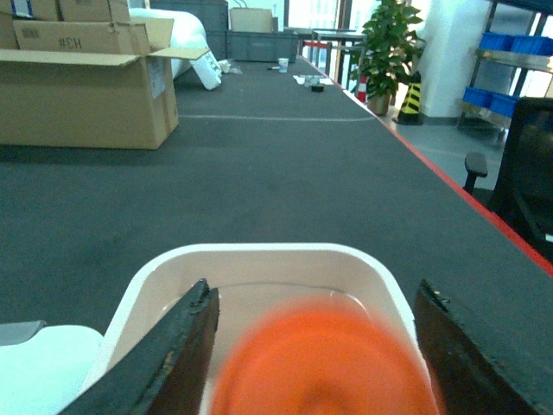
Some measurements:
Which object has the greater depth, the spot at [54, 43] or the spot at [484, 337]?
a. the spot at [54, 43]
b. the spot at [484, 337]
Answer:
a
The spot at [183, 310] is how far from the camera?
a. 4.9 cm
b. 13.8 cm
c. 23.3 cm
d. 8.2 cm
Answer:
d
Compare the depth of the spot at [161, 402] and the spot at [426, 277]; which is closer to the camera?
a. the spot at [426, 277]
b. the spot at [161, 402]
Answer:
b
